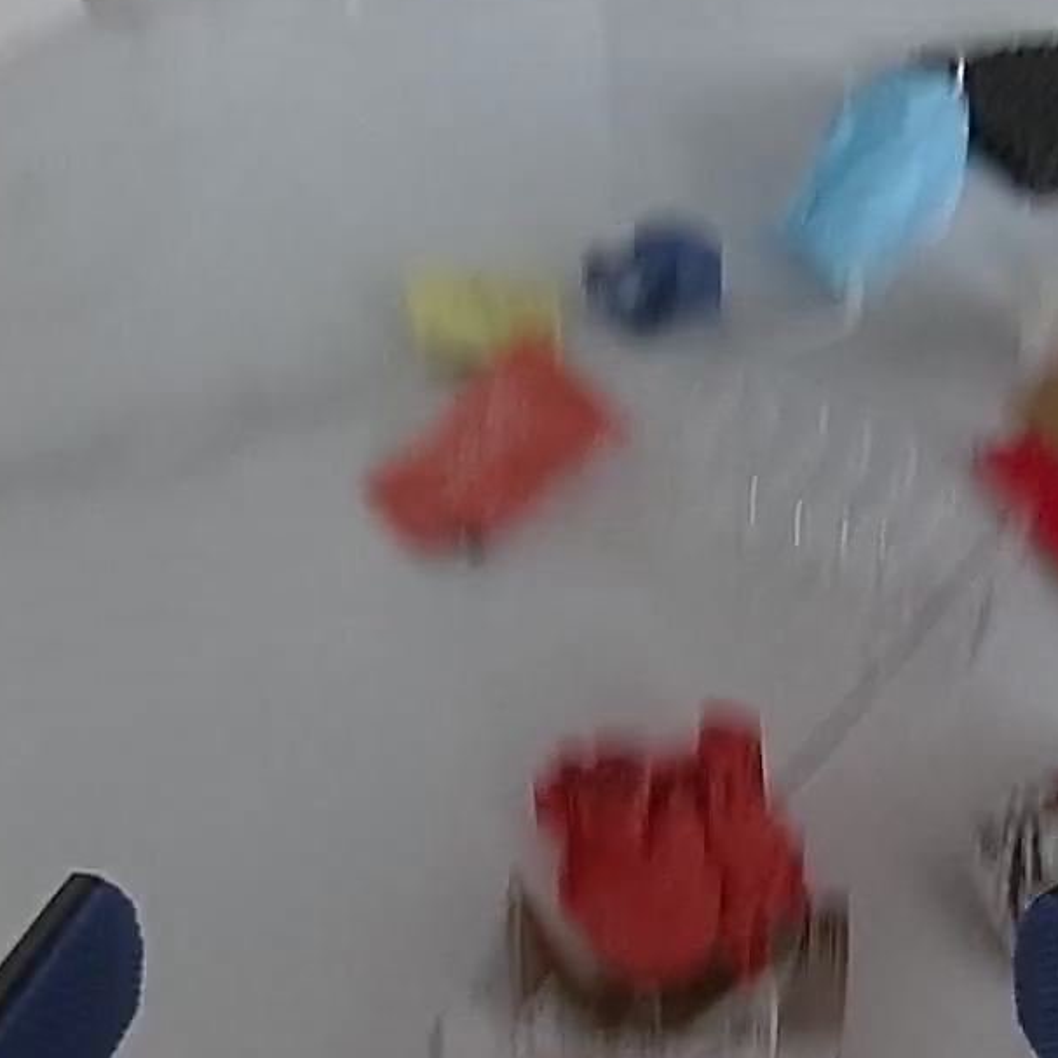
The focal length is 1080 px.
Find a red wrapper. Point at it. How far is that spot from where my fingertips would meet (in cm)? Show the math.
Where the fingertips would meet: pixel (570, 887), depth ~ 13.1 cm
Red wrapper: pixel (673, 886), depth ~ 24.3 cm
Forward = object depth - fingertip depth = 24.3 - 13.1 = 11.2 cm
Right of the fingertips ~ 2.4 cm
Down from the fingertips ~ 3.0 cm
Distance = sqrt(forward**2 + right**2 + down**2) = sqrt(11.2**2 + 2.4**2 + 3.0**2) = 11.8 cm
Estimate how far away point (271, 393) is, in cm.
38.3
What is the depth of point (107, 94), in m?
0.524
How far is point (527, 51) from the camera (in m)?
0.501
